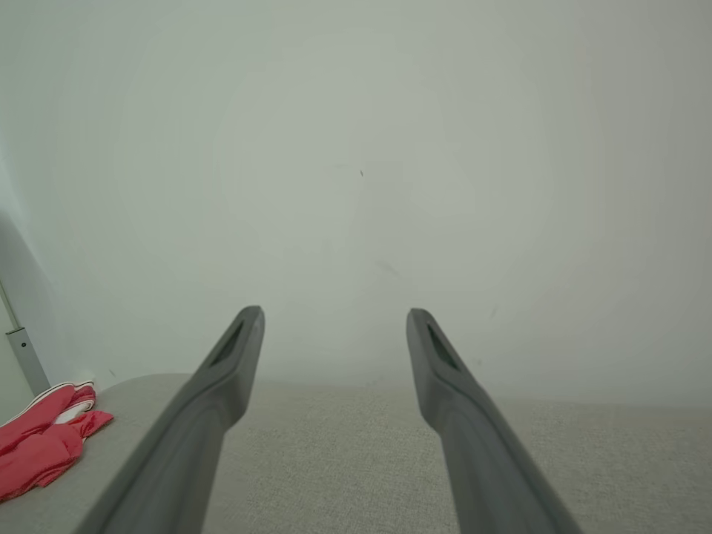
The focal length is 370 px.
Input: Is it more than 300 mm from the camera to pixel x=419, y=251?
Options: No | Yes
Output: Yes
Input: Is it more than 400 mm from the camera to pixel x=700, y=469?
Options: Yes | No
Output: No
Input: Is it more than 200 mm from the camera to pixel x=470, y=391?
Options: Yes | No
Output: No
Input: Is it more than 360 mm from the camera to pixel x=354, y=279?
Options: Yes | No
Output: Yes
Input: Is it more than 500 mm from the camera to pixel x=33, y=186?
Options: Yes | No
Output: Yes
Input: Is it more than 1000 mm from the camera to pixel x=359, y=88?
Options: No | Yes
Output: No
